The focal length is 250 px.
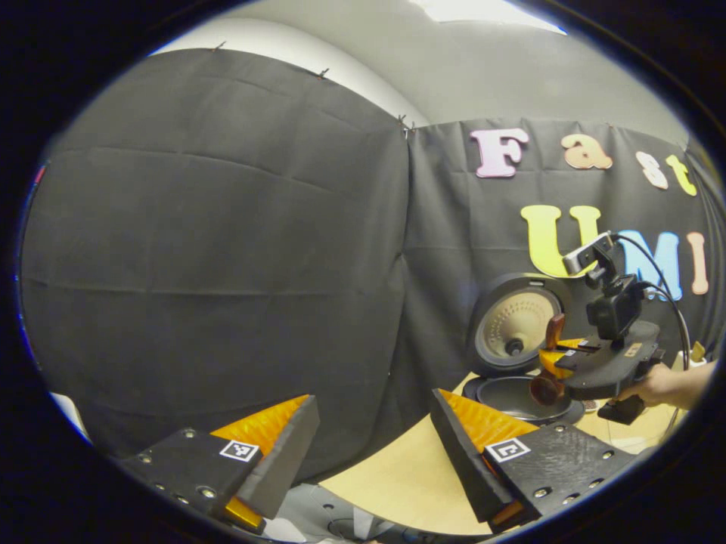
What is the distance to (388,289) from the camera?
3.408ft

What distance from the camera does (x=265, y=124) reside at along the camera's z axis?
0.62m

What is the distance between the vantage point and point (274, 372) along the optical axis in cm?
65.9

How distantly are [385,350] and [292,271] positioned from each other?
0.59 m

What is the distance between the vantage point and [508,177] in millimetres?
869

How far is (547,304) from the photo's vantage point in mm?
414

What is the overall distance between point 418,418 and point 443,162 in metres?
1.51

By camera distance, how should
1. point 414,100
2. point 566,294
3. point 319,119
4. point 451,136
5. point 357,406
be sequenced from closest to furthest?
point 566,294 → point 319,119 → point 357,406 → point 451,136 → point 414,100

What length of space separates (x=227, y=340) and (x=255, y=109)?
836 millimetres

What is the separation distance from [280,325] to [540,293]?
2.300 feet

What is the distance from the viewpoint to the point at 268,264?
673mm

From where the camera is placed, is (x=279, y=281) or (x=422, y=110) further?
(x=422, y=110)

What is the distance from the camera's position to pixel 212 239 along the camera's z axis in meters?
0.54

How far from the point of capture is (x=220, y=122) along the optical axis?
19.65 inches

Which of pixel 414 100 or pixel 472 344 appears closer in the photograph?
pixel 472 344

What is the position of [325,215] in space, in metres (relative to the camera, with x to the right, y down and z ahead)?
(-0.134, -0.227, 0.831)

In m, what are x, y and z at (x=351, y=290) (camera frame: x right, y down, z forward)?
(-0.045, 0.079, 0.905)
